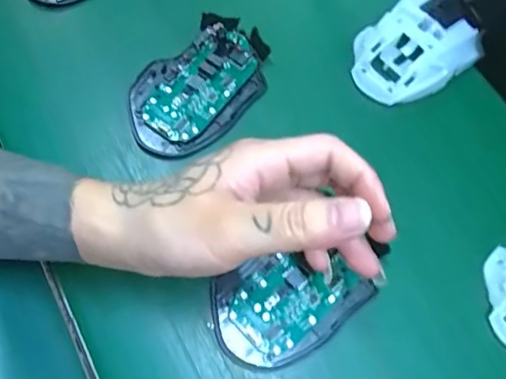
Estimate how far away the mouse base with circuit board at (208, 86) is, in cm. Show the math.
Edge pixels: (137, 144), (258, 32)
Physical span: about 11.8 cm
Apparent span = sqrt((258 - 137)^2 + (144 - 32)^2) = 165 px
Focal length: about 520 px
Distance from the camera = focal length * physical span / apparent span = 520 * 11.8 / 165 = 37.2 cm
